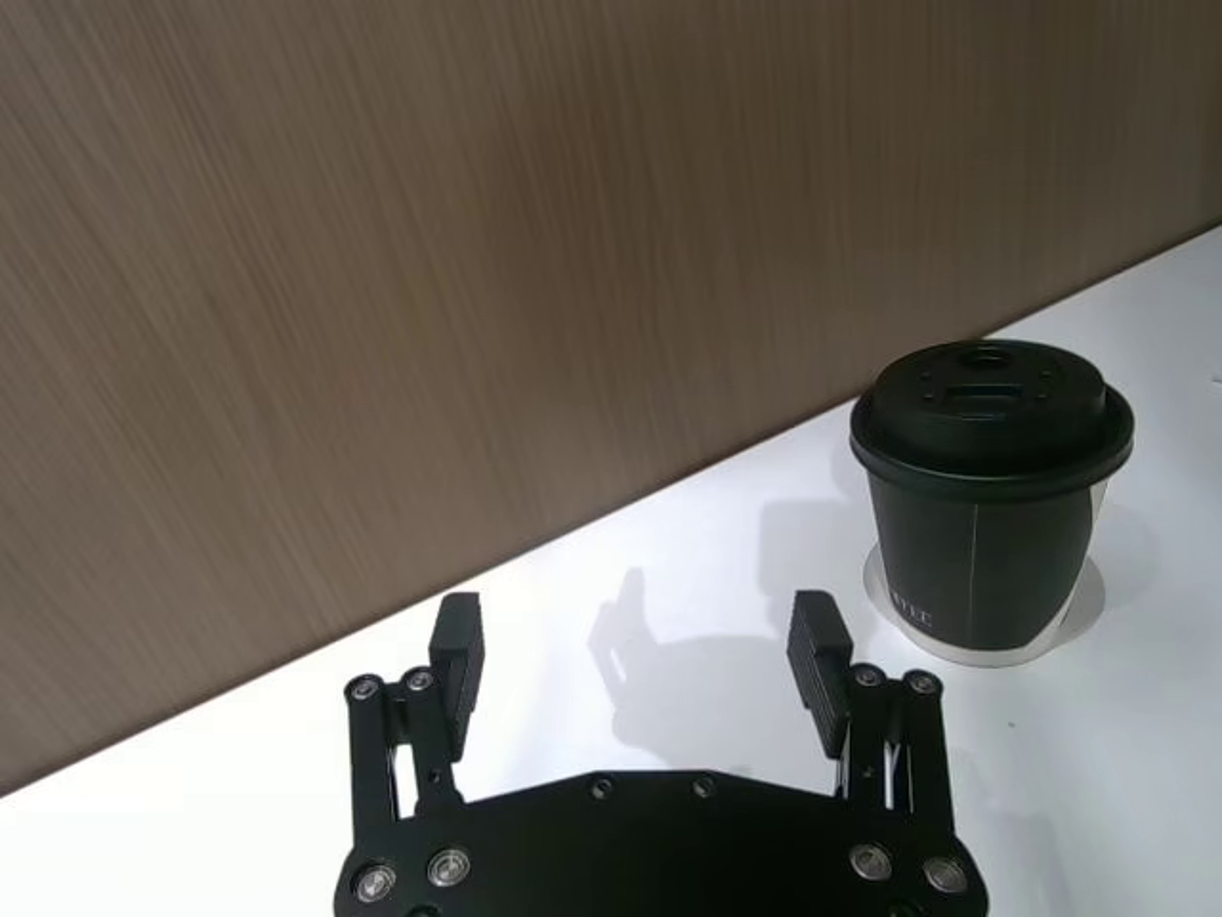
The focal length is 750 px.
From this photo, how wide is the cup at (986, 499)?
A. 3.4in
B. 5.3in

A.

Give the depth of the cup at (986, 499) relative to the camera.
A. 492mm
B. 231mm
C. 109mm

B.

